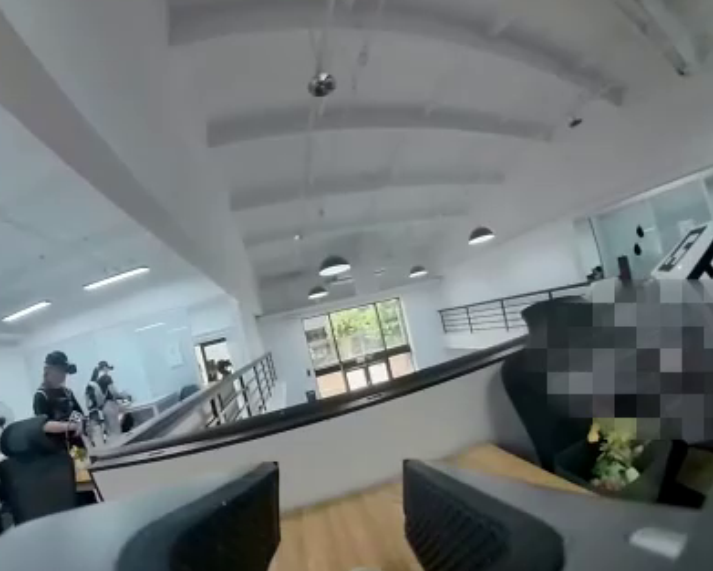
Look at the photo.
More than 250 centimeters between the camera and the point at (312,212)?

Yes.

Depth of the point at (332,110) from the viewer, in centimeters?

Around 318.5 centimeters.

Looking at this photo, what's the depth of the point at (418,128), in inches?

Around 140.0 inches.

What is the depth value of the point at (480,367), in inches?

Around 33.4 inches.

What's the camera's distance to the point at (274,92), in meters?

Around 2.653 meters.

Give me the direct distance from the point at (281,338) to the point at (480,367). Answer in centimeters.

Around 569.9 centimeters.

